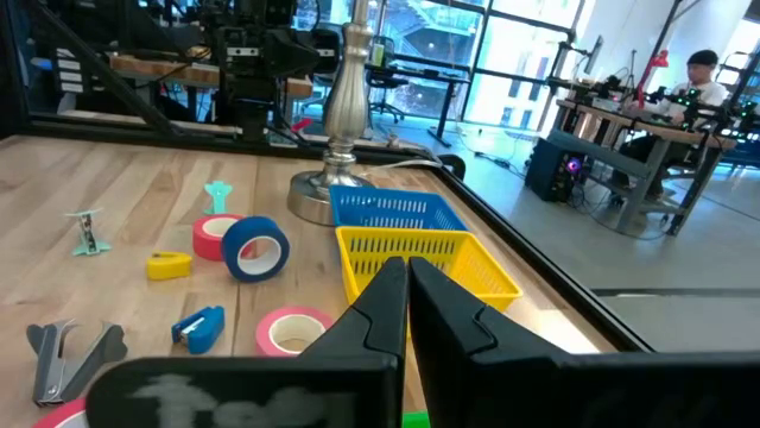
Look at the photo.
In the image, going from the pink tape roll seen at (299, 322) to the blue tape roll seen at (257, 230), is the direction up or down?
up
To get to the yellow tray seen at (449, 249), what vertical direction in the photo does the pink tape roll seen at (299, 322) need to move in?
up
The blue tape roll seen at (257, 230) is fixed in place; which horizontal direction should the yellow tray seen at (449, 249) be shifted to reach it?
left
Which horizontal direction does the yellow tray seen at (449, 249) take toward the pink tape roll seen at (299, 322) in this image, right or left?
left
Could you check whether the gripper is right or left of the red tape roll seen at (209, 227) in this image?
right
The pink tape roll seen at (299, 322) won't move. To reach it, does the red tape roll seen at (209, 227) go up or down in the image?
down
